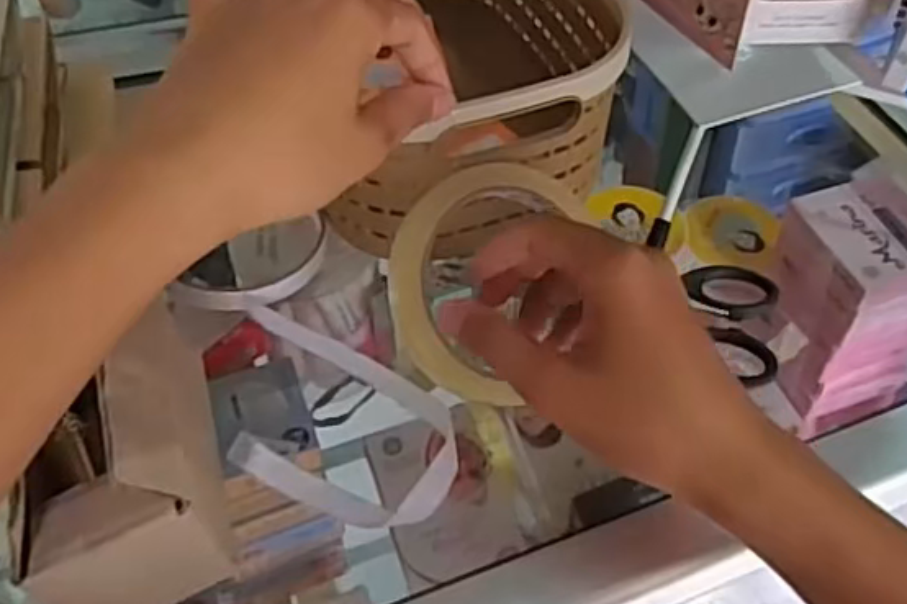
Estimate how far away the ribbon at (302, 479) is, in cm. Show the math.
Endpoints: (246, 310), (450, 412)
Real size: about 9.2 cm
Apparent size = sqrt((450 - 246)^2 + (412 - 310)^2) = 228 px
Focal length: about 920 px
Depth = focal length * real size / apparent size = 920 * 9.2 / 228 = 37.1 cm
